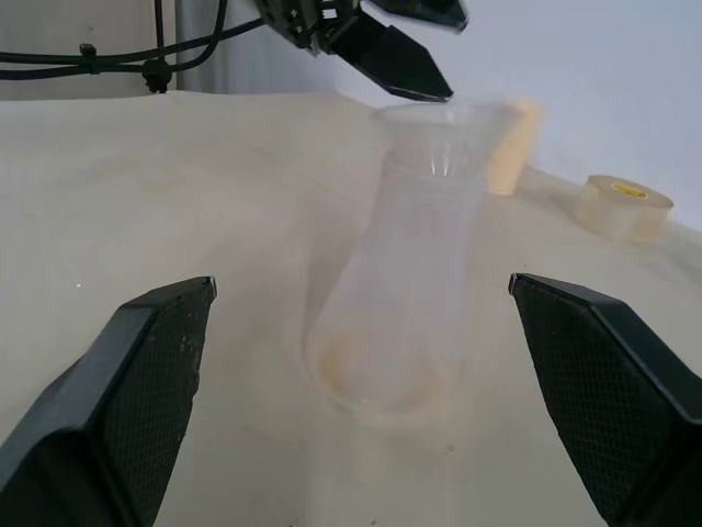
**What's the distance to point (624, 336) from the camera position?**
67mm

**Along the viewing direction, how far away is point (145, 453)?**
66mm

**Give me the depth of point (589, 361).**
72mm

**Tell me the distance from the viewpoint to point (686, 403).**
57mm

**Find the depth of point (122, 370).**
61mm

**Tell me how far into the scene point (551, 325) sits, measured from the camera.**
86mm

